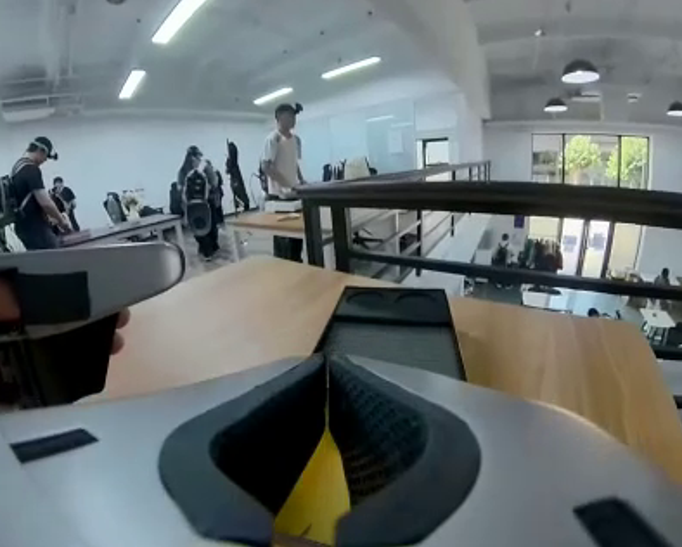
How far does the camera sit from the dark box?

I'd say 437 mm.

